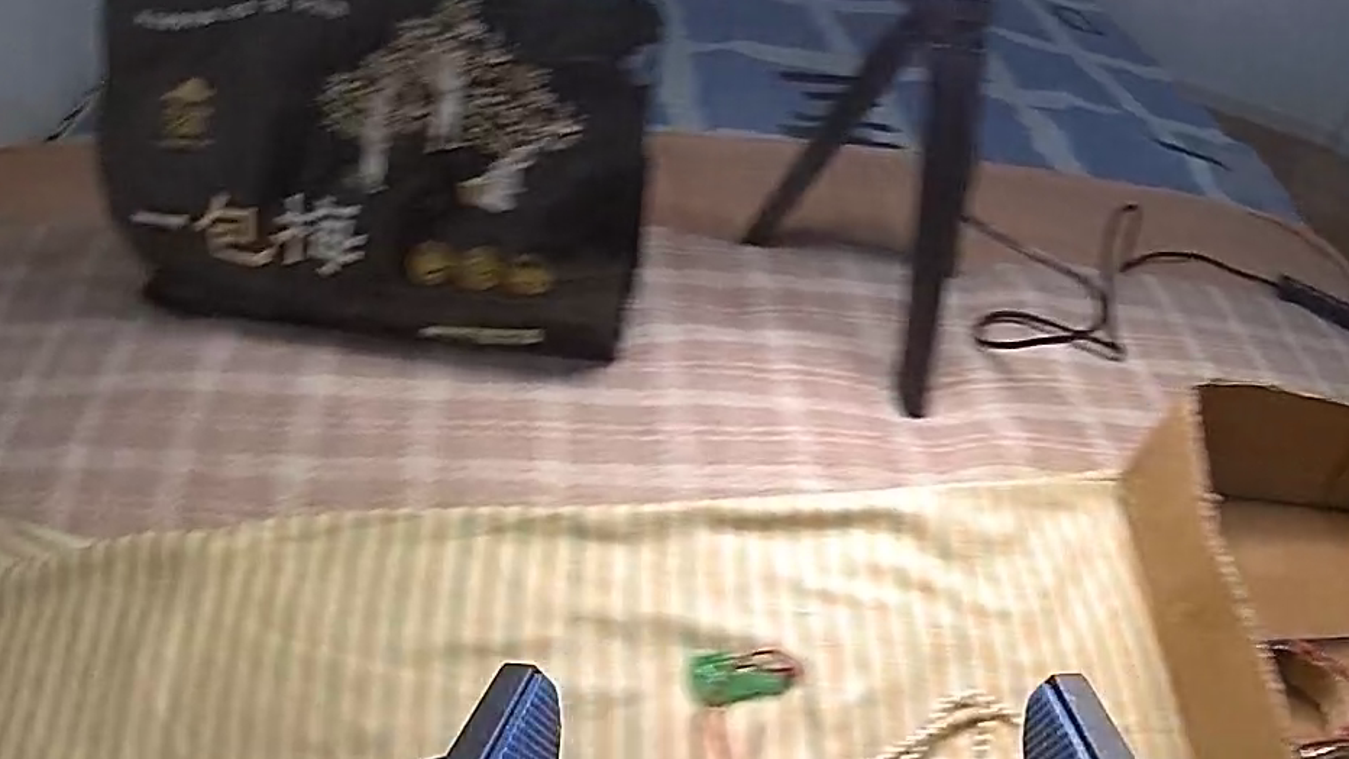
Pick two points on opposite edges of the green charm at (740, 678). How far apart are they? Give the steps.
Actual span ~ 3.5 cm
Opposite edges: (686, 678), (796, 678)
Span in pixels = 796 - 686 = 110 px
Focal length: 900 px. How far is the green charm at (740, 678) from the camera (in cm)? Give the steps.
Distance from the camera = focal length * actual span / span in pixels = 900 * 3.5 / 110 = 28.6 cm
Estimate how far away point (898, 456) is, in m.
0.35
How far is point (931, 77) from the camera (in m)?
0.32
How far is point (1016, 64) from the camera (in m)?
0.74
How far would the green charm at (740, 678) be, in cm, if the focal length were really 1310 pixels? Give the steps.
Distance from the camera = focal length * actual span / span in pixels = 1310 * 3.5 / 110 = 41.7 cm
